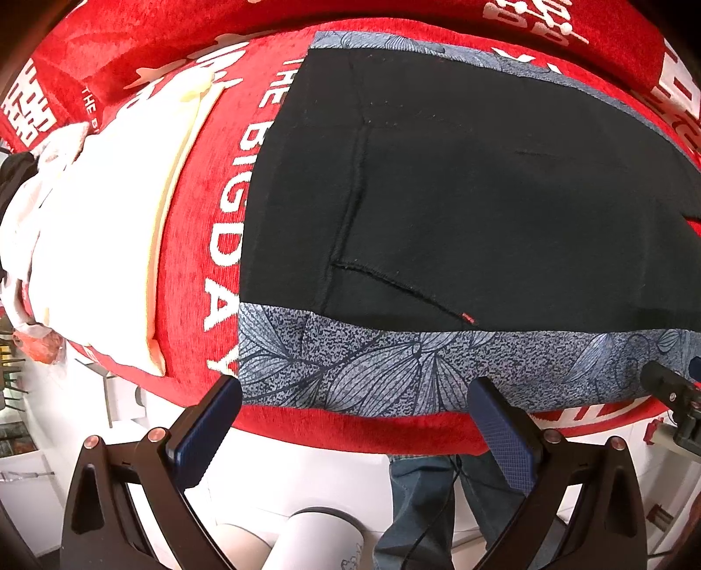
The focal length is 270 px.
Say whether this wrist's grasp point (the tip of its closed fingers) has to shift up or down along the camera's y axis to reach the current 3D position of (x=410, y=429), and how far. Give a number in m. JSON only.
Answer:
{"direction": "down", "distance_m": 0.052}

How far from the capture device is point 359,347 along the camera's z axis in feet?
0.47

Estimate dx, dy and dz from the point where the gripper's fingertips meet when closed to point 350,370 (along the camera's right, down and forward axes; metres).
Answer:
(-0.001, 0.004, 0.010)

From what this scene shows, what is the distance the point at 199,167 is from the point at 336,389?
19.9cm

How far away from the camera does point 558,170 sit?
5.58 inches

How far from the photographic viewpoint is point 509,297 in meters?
0.14

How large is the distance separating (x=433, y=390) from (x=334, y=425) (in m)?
0.07

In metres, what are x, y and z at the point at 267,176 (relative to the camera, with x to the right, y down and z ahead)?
(-0.055, -0.079, 0.159)

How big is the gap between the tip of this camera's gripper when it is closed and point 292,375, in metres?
0.04

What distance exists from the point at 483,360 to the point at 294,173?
0.16 m

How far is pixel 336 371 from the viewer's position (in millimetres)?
142

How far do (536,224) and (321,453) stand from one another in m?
0.68

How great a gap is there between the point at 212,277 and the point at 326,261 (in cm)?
8.6

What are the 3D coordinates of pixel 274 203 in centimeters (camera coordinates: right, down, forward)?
(-4.6, -5.5, 14.9)

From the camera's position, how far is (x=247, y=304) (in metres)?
0.14

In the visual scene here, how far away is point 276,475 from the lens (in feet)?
2.02

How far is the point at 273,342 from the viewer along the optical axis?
142 mm

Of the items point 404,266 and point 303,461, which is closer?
point 404,266

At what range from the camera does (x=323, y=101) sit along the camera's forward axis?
0.17m

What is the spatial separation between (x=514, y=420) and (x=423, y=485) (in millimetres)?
471

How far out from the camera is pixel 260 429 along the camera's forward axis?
0.560 feet

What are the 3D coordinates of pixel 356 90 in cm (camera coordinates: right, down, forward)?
(0.3, -15.7, 16.3)

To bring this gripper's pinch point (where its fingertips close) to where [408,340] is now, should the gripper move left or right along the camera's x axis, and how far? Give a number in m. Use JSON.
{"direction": "right", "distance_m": 0.030}

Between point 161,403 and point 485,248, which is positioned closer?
point 485,248
